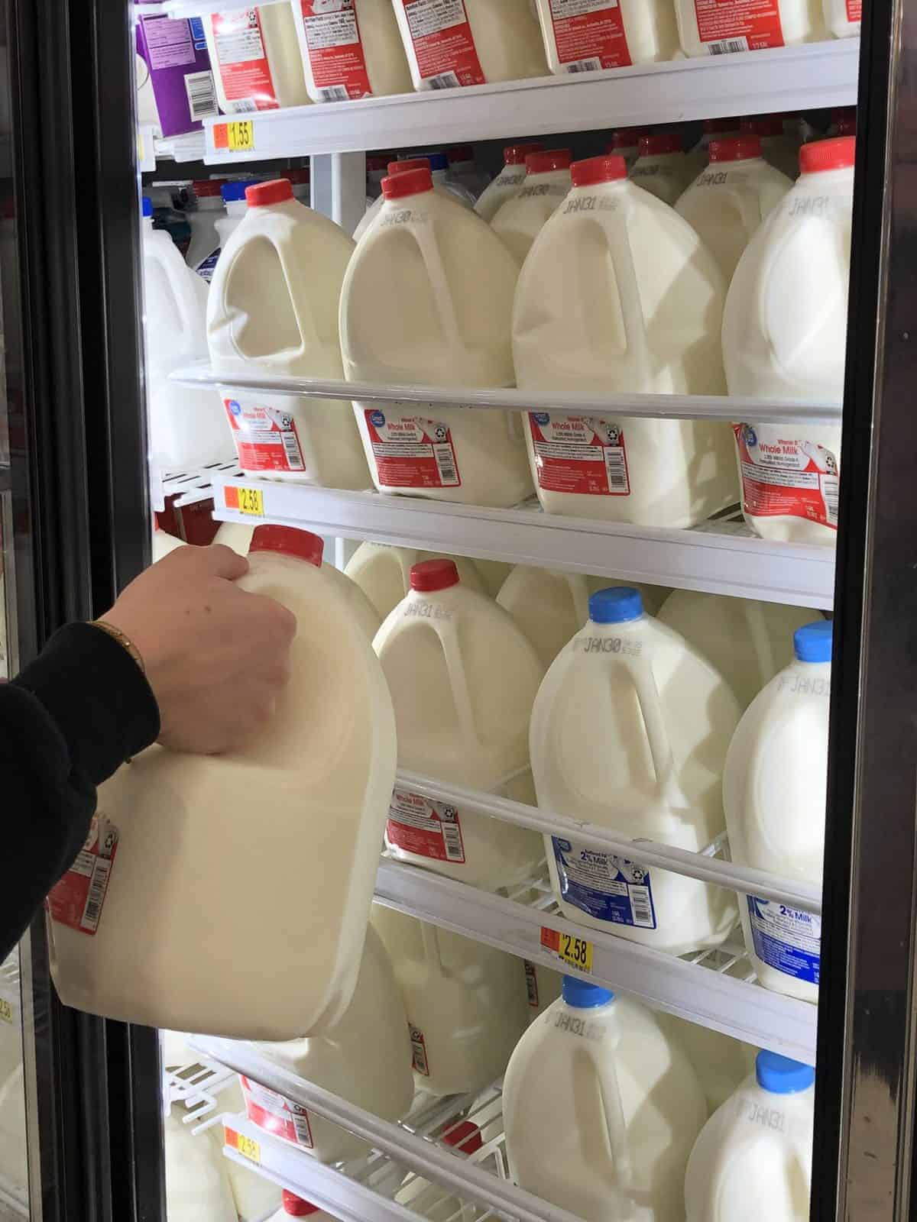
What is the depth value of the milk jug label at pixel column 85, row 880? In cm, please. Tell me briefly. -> Looks like 99.6 centimetres.
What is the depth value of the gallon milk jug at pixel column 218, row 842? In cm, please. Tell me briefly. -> Looks like 97.8 centimetres.
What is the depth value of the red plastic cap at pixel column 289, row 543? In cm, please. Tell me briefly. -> Looks like 105.2 centimetres.
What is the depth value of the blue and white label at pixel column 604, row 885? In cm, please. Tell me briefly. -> Looks like 116.1 centimetres.
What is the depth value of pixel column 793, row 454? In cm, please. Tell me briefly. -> Looks like 104.2 centimetres.
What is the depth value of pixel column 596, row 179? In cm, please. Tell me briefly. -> Looks like 109.5 centimetres.
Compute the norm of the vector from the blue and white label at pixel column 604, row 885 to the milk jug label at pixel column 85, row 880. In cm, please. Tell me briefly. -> Just about 31.7 centimetres.
